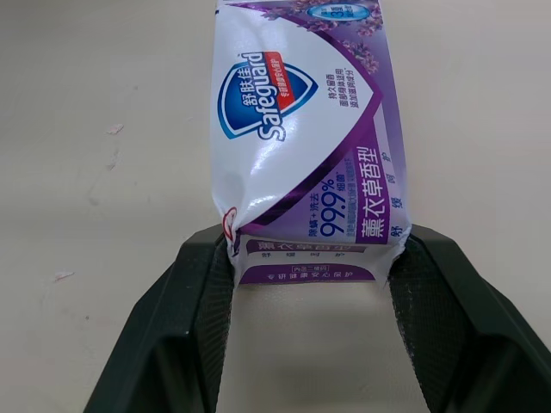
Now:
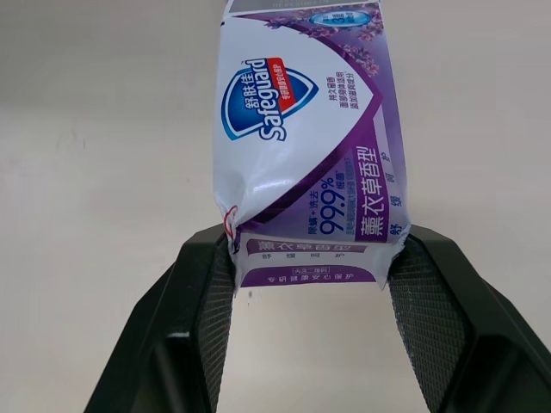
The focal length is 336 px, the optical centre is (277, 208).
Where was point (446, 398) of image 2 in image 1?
on the gripper
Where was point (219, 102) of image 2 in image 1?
moved
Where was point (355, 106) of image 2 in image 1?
moved
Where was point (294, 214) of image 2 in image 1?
moved
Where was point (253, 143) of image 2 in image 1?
moved
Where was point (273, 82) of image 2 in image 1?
moved
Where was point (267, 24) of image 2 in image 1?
moved
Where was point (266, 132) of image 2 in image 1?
moved
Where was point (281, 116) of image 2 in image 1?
moved
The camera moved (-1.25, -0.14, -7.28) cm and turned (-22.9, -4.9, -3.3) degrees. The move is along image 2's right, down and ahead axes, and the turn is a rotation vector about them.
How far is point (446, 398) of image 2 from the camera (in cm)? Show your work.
Same point in image 1: it moves with the camera, so can't triangulate
Depth by eye ~ 6.6 cm
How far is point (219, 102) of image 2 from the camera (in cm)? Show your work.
Same point in image 1: it moved, so can't triangulate
Depth by eye ~ 9.2 cm
